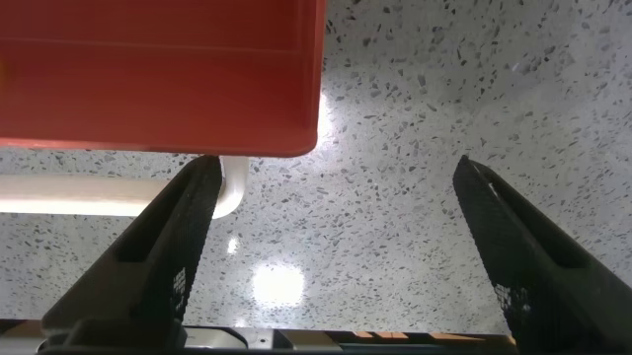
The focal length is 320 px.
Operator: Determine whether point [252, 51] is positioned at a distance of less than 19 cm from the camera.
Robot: Yep.
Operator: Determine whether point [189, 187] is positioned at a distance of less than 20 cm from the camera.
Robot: Yep.
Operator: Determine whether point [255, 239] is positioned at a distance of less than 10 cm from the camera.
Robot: Nope.
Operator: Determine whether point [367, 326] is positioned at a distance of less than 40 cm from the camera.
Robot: Yep.
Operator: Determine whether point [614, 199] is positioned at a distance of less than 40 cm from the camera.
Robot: Yep.
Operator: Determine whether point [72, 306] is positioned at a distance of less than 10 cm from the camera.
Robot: Yep.
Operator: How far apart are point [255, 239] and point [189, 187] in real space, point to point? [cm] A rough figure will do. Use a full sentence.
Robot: Going straight from point [255, 239] to point [189, 187] covers 11 cm.
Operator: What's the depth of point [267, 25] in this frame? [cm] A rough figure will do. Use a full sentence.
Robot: In this image, the depth of point [267, 25] is roughly 12 cm.
